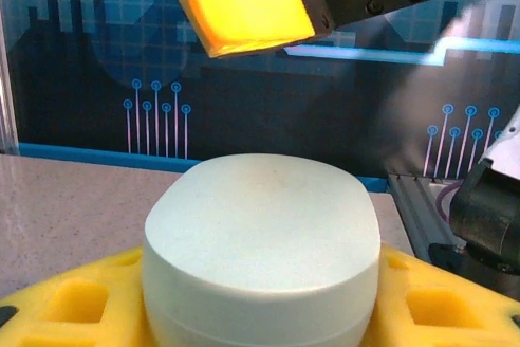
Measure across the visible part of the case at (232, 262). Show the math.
Actual size ≈ 3.4 cm
Edges: (143, 262), (378, 262)
Apparent size = 378 − 143 = 235 px
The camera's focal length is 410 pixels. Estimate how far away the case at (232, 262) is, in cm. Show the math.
Depth = focal length × actual size / apparent size = 410 × 3.4 / 235 = 5.9 cm
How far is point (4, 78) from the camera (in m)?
0.756
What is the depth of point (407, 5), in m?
0.154
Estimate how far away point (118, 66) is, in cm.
73.4
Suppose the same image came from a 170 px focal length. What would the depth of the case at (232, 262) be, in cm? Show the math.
Depth = focal length × actual size / apparent size = 170 × 3.4 / 235 = 2.5 cm
